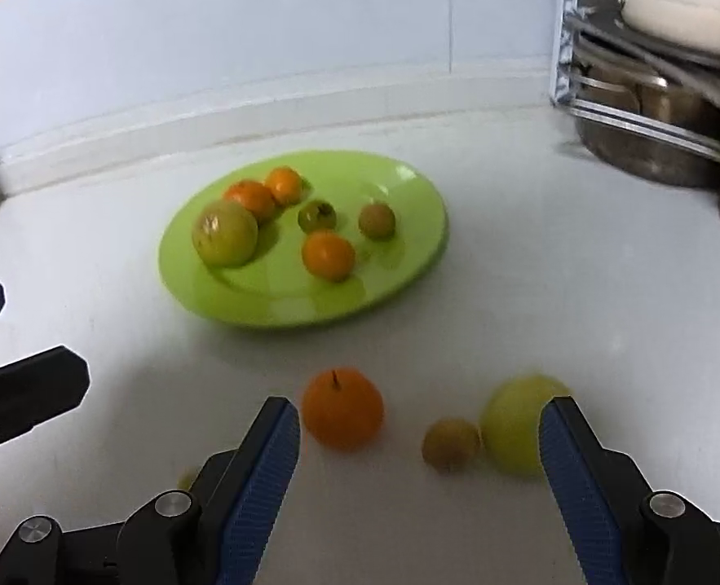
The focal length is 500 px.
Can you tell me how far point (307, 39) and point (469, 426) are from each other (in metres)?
0.44

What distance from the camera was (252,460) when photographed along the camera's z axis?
95mm

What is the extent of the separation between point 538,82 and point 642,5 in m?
0.19

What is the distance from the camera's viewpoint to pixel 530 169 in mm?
439

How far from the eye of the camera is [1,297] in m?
0.17

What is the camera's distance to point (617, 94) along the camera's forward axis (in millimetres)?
374

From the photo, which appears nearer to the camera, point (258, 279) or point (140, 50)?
point (258, 279)

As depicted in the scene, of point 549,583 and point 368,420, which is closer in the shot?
point 549,583

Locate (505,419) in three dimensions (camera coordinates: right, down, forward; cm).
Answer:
(6.4, 5.8, 21.4)

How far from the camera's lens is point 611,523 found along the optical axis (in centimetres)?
6.9

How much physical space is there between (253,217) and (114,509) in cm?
23.4

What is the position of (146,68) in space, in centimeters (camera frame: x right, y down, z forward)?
(-24.3, -24.1, 48.1)

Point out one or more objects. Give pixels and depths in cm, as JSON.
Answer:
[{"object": "yellow-green apple", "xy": [523, 424], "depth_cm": 20.8}, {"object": "green plate", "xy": [404, 265], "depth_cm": 32.7}, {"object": "small brown fruit", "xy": [451, 444], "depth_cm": 22.3}]

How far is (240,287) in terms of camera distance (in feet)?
1.12

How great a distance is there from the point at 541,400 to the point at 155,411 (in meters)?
0.21

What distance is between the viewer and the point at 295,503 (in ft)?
0.75

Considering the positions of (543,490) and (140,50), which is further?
(140,50)

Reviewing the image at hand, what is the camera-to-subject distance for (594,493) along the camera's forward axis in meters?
0.08
